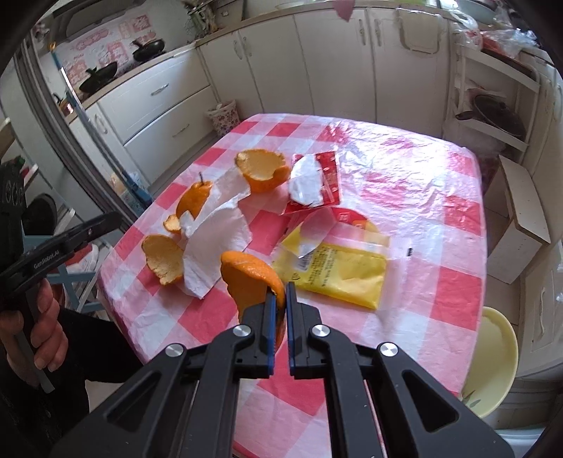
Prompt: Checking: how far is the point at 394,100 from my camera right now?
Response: 0.796 meters

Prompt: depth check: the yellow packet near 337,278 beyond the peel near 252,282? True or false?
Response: True

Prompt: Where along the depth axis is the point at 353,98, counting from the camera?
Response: 0.915 meters

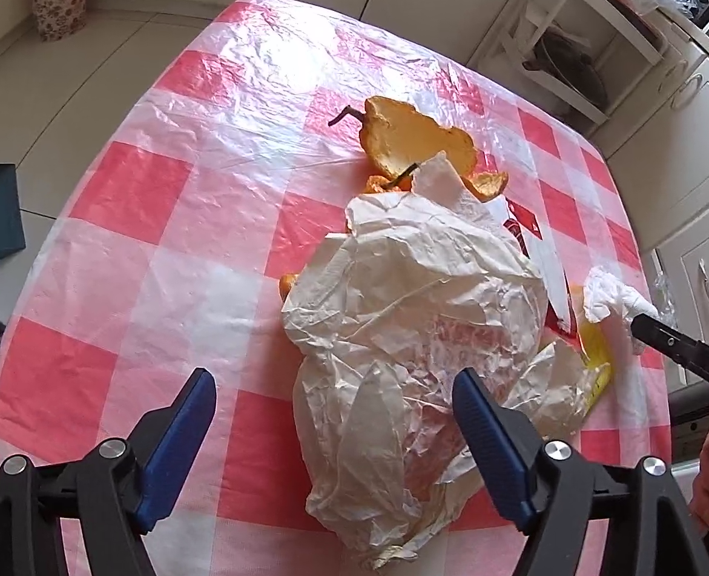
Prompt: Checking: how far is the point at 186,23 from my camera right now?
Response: 0.873 meters

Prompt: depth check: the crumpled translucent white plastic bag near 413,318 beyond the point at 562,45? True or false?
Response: False

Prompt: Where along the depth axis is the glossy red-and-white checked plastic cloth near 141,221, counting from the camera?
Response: 0.162 meters

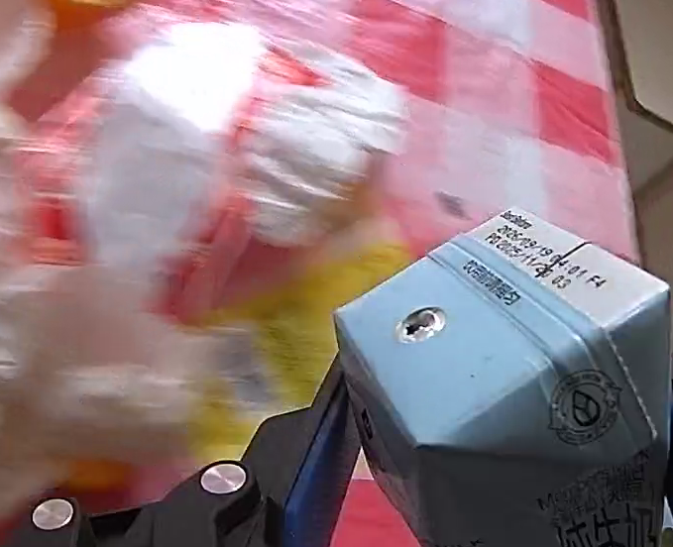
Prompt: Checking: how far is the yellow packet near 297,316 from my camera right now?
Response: 0.208 meters

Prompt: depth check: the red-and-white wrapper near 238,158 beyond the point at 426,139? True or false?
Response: False

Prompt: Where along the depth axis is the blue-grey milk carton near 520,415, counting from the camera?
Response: 0.079 meters

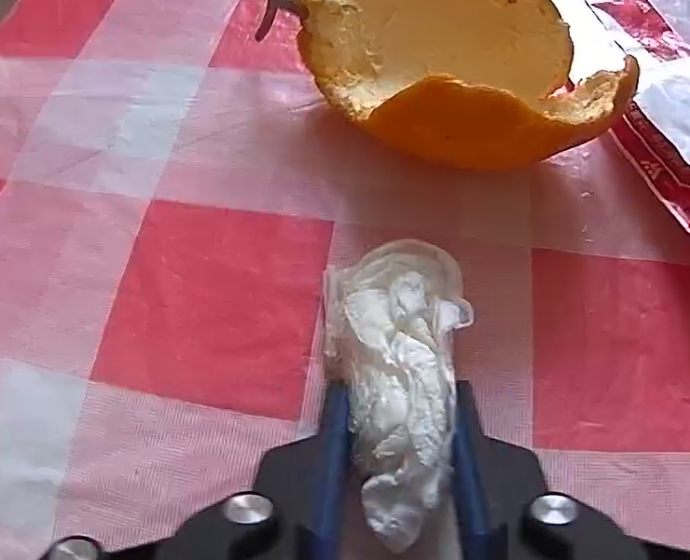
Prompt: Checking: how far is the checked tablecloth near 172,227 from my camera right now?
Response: 0.154 meters

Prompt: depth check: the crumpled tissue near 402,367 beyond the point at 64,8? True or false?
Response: False

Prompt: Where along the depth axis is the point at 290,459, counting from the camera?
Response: 0.098 meters

